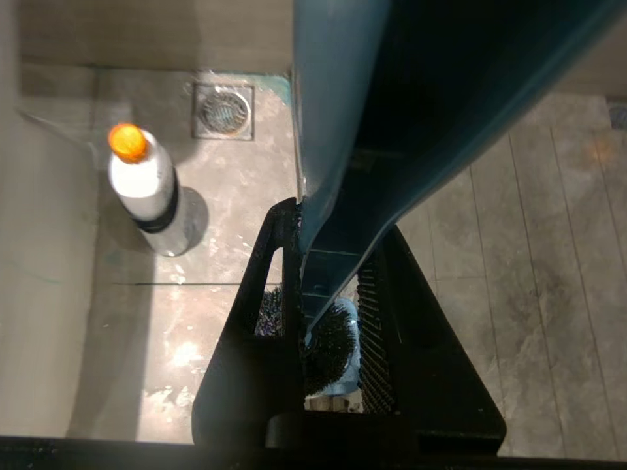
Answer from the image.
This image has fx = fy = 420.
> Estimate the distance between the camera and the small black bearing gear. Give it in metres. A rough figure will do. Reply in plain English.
I can't see the small black bearing gear here.
> What's the camera's distance to the spot at pixel <225, 299>, in metres? A rough figure will do. Reply in plain English.
Its depth is about 0.59 meters.
> Give the depth of the spot at pixel <616, 82> relative to the camera. Give it in metres. A rough figure will do. Reply in plain English.
It's 0.76 meters away.
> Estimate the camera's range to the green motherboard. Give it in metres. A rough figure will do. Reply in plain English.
I can't see the green motherboard here.
> what depth is the square floor drain at
Give it in metres. A rough figure will do. Reply in plain English.
0.66 meters or so.
> Work out how far the cleaner bottle is from the camera's viewpoint. Give it in metres. A rough figure will do. Reply in plain English.
It's about 0.39 meters away.
